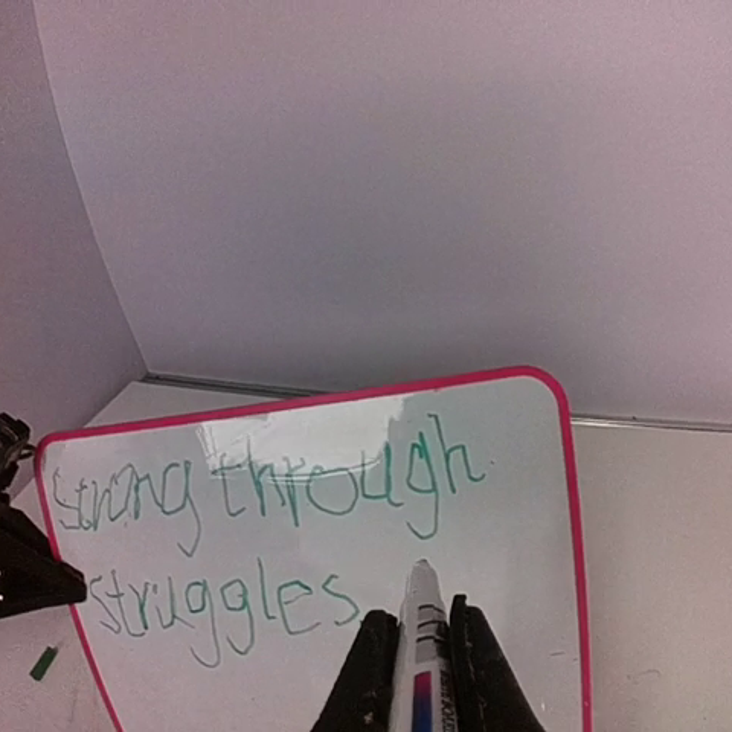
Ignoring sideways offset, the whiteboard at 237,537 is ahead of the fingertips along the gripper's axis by 15.2 centimeters.
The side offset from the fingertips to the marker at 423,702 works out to 0.2 centimeters to the left.
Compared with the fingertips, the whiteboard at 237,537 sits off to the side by 11.1 centimeters to the left.
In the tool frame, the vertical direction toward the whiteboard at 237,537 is down.
